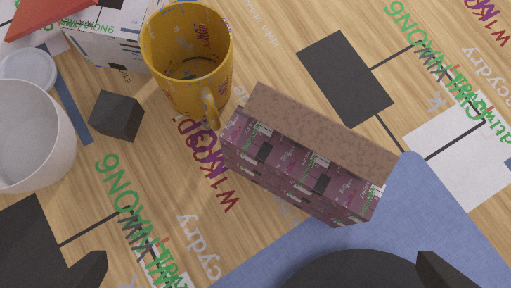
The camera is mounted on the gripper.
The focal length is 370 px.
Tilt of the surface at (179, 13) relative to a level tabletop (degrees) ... 90
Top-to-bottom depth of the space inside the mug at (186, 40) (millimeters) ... 106
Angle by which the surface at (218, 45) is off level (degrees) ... 88
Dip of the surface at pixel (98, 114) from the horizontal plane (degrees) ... 0
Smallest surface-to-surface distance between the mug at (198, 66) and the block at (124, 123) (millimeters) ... 27
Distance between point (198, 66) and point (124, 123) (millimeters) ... 115
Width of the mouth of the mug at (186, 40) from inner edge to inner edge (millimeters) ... 78
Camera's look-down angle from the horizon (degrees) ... 74
